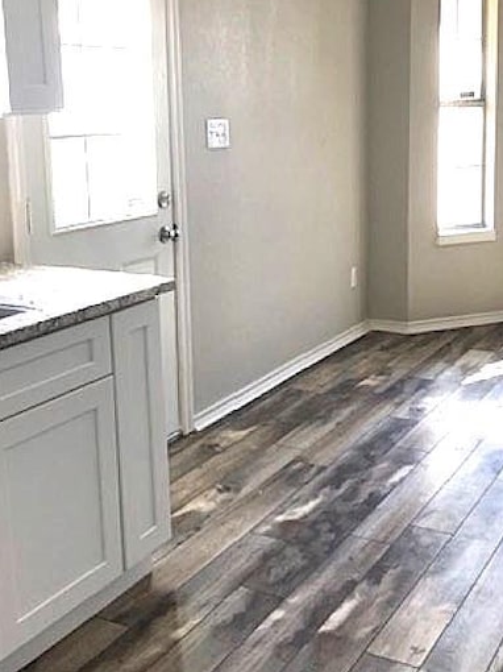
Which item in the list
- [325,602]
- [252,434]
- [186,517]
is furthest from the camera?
[252,434]

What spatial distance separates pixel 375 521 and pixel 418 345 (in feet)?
7.78

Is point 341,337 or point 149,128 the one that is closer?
point 149,128

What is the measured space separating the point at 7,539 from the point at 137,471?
515mm

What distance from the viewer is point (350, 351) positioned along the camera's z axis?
5.42m

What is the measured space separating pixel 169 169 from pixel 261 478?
1297 mm

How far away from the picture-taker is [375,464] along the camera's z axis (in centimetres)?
376

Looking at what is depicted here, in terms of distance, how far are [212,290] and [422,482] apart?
1282mm

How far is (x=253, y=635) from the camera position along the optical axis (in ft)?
8.56

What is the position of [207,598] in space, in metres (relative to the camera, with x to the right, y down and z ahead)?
(-0.13, 0.78, 2.81)

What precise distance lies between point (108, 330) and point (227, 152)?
1827mm

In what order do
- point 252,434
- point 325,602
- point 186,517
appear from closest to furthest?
point 325,602 < point 186,517 < point 252,434

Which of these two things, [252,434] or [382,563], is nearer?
[382,563]

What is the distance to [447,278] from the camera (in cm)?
584

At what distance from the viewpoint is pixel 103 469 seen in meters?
2.59

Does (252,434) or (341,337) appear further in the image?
(341,337)

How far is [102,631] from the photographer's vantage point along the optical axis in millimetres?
2652

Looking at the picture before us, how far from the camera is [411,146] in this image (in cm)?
552

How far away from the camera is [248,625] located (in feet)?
8.73

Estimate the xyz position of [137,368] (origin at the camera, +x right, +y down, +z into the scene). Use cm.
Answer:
(-32, 9, 268)

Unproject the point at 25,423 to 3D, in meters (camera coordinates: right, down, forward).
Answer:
(-0.55, 0.21, 2.30)

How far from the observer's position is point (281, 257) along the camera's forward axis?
4.74 metres

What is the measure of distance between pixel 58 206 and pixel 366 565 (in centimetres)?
162
